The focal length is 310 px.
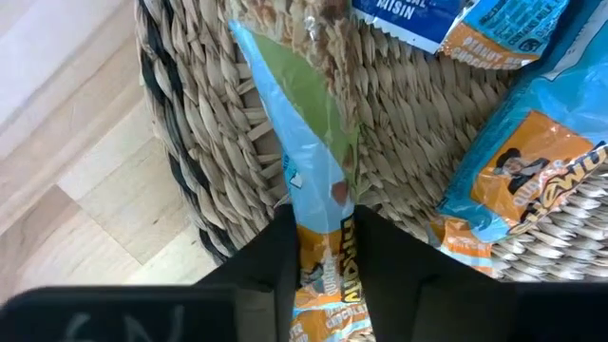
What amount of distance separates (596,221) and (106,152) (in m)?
0.177

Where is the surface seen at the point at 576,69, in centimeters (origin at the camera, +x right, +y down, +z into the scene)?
(7.1, -2.6, 7.9)

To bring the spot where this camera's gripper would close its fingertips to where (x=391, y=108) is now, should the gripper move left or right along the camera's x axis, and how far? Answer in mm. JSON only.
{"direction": "right", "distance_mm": 19}

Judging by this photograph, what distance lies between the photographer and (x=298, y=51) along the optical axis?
0.071 m

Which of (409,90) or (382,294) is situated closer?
(382,294)

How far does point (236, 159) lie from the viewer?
0.105 metres

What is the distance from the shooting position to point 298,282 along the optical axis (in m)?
0.088

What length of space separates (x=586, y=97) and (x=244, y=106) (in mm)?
95

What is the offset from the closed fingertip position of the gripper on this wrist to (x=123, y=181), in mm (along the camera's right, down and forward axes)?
(-74, -14, 0)

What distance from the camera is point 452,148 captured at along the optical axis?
4.15 inches

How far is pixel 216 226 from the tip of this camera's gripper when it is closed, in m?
0.041

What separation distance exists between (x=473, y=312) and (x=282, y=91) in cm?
5.7

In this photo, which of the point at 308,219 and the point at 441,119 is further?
the point at 441,119

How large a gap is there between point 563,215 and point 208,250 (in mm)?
130

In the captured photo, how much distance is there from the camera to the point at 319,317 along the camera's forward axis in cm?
9.2

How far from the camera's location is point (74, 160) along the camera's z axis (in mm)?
107

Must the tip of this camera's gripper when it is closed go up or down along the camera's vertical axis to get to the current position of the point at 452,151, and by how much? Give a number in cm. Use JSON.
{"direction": "up", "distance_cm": 2.5}

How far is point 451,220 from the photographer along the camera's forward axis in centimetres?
9.0

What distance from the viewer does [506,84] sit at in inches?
3.94

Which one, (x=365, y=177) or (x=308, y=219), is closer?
(x=308, y=219)

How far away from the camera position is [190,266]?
0.381 feet

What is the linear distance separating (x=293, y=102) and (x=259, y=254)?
0.118 ft

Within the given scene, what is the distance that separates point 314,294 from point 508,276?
0.079 m

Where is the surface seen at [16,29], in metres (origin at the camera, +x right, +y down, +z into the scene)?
(-0.092, -0.045, 0.099)

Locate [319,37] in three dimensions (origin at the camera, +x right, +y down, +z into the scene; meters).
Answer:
(0.004, -0.030, 0.070)
